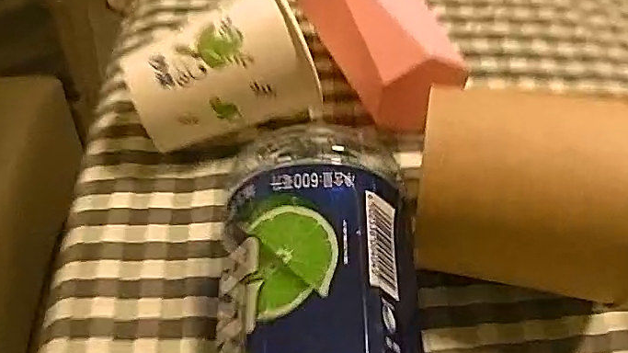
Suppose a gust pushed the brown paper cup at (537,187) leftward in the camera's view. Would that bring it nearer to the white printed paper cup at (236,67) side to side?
yes
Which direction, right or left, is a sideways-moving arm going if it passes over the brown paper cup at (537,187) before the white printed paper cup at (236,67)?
left
